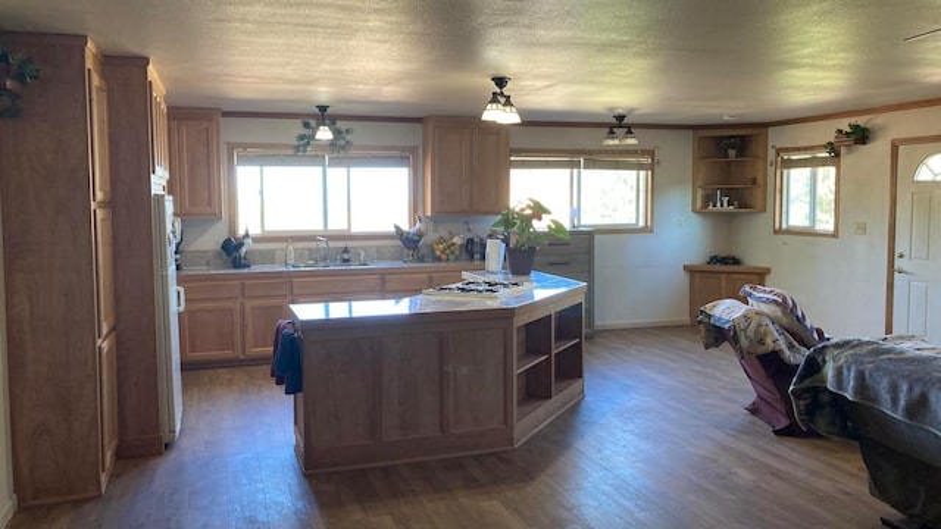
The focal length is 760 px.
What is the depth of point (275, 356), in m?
4.137
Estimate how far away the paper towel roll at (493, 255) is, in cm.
574.6
